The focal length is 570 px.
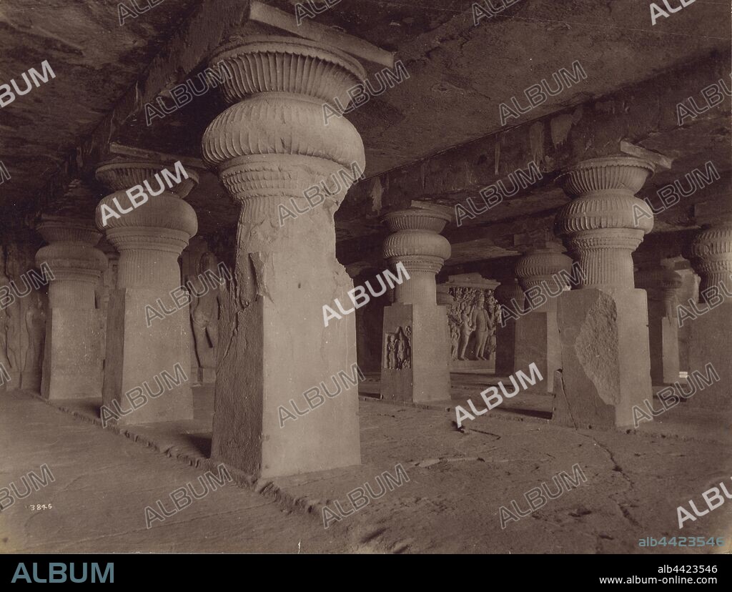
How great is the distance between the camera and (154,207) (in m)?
5.13

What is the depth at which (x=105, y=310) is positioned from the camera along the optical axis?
10062 mm

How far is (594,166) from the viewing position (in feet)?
16.5

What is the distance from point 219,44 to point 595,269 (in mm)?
3743

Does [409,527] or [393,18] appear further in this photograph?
[393,18]

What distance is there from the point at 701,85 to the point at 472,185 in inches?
86.6

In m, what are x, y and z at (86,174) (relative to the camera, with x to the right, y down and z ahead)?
(-2.68, -1.17, 5.48)

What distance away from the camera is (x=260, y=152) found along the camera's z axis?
126 inches

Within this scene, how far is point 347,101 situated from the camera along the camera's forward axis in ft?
11.9

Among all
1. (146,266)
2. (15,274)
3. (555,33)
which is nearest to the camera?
(555,33)

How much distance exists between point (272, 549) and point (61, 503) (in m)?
1.34

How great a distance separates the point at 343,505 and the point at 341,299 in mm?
1193

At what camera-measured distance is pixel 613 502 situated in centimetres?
285

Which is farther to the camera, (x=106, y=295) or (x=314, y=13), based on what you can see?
(x=106, y=295)

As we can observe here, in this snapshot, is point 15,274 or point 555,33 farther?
point 15,274

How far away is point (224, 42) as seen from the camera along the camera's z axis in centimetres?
316

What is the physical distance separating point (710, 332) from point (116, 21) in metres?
6.42

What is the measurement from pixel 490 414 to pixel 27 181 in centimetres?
589

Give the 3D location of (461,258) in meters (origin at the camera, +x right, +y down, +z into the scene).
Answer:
(2.16, -0.85, 12.96)

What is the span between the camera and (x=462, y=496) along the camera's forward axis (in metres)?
2.90

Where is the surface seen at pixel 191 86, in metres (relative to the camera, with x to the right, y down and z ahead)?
(-1.15, -1.38, 3.76)

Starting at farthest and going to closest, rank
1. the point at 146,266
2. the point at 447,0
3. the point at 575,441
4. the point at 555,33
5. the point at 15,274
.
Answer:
the point at 15,274 → the point at 146,266 → the point at 575,441 → the point at 555,33 → the point at 447,0

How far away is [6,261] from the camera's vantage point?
910 cm
